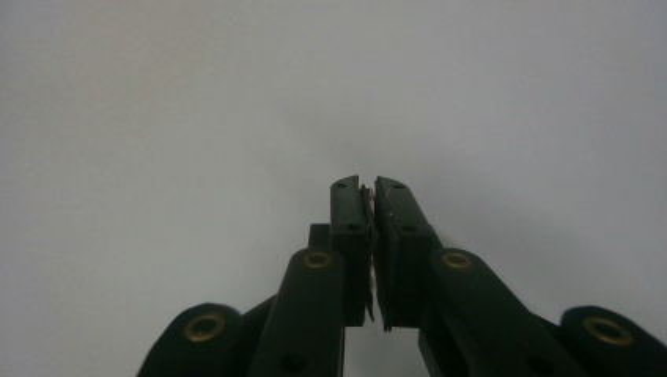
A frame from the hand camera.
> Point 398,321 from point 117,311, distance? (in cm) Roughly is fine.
Roughly 12 cm
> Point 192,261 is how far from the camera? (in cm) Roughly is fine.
Roughly 15 cm
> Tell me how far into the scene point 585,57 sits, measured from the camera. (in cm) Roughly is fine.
Roughly 18 cm
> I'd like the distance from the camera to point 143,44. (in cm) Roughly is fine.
Roughly 21 cm
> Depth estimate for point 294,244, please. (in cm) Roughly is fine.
Roughly 15 cm
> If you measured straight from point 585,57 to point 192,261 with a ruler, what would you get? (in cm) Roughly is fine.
Roughly 23 cm
